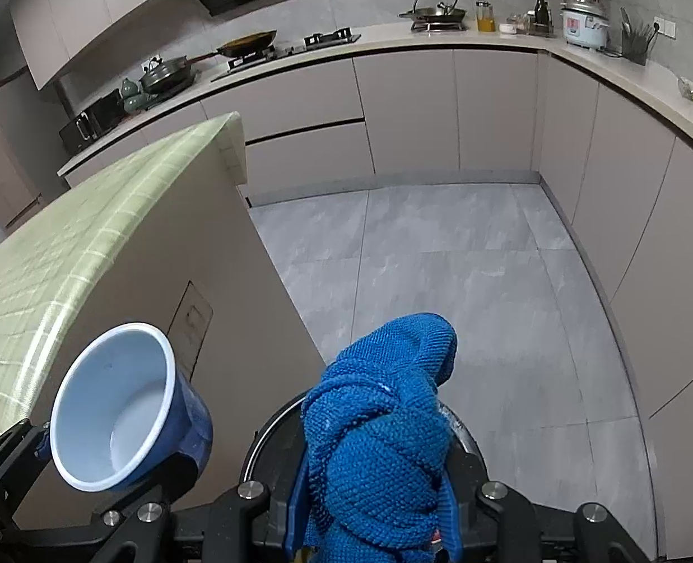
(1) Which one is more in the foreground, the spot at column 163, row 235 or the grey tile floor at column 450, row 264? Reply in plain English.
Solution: The spot at column 163, row 235 is nearer.
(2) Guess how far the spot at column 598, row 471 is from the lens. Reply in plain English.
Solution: I'd estimate 68.1 centimeters.
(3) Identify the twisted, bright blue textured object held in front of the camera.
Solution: A bunched-up cloth.
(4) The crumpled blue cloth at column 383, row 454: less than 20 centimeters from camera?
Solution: yes
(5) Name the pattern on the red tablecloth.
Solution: The tablecloth is light green, with a checked pattern.
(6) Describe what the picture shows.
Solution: A gripper holds a twisted blue cloth in a kitchen with a curved run of grey cabinets, a grey tiled floor, a blue cup with a pale interior, and a counter covered by a green checked cloth.
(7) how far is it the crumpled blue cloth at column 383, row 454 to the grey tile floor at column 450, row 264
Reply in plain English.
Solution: I'd say 134.5 centimeters.
